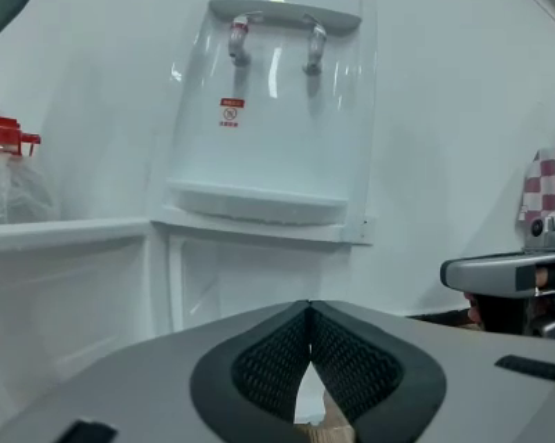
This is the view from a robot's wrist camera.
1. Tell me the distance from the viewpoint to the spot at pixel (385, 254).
0.560 meters.
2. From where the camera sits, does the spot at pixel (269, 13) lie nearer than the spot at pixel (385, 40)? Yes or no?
Yes.
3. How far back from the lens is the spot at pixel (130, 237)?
0.263 meters.
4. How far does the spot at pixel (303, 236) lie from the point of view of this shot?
0.267 meters.
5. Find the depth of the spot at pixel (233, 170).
0.286 meters.
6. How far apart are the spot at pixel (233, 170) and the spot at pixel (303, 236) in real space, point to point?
0.133 meters.
